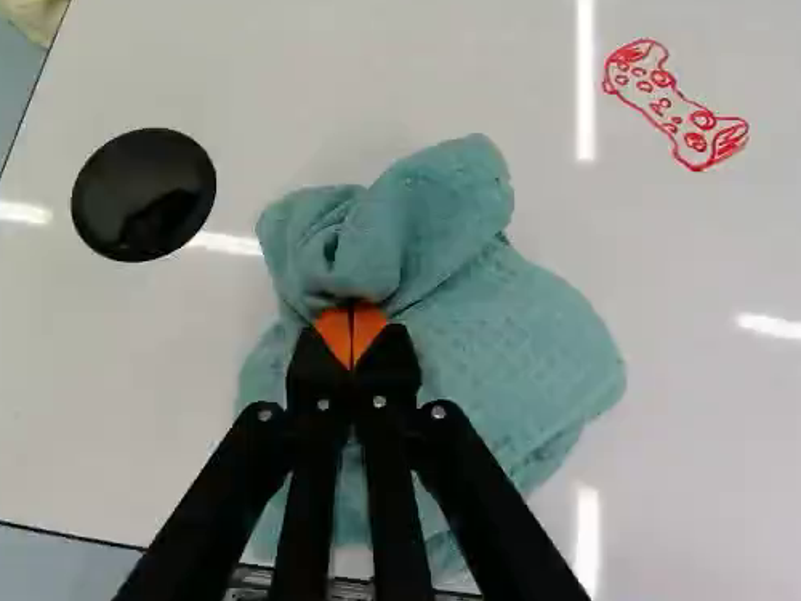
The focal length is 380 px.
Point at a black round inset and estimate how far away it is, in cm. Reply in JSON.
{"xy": [144, 191], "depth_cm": 23.6}
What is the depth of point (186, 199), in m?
0.234
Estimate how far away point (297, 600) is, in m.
0.078
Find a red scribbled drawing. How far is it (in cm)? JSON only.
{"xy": [707, 138], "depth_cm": 24.0}
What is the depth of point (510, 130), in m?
0.244
